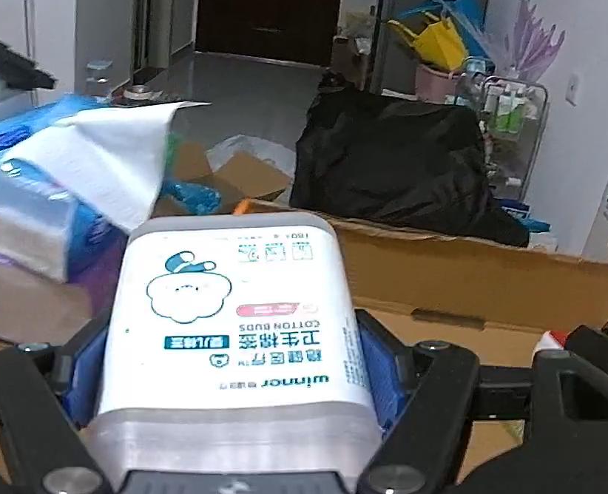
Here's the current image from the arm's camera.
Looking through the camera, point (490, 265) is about 38 centimetres away.
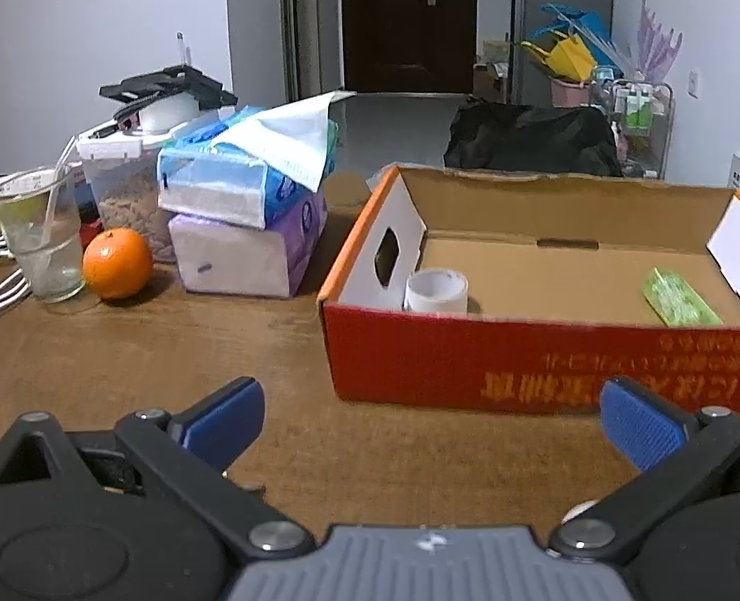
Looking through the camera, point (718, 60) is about 124 centimetres away.
